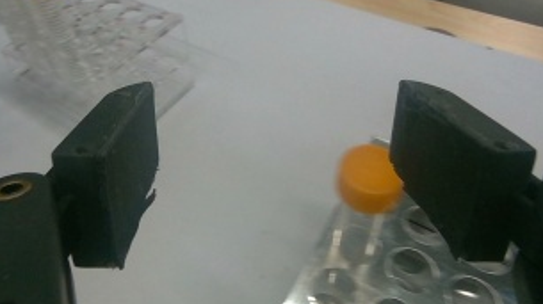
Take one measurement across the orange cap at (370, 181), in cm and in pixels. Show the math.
Real size ~ 2.2 cm
Opposite edges: (370, 144), (370, 212)
Apparent size = 212 - 144 = 68 px
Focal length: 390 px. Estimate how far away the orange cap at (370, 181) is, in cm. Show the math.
Depth = focal length * real size / apparent size = 390 * 2.2 / 68 = 12.6 cm
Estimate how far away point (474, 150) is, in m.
0.07
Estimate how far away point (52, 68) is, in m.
0.31
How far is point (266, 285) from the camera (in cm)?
22.6
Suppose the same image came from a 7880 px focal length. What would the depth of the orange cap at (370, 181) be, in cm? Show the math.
Depth = focal length * real size / apparent size = 7880 * 2.2 / 68 = 254.9 cm
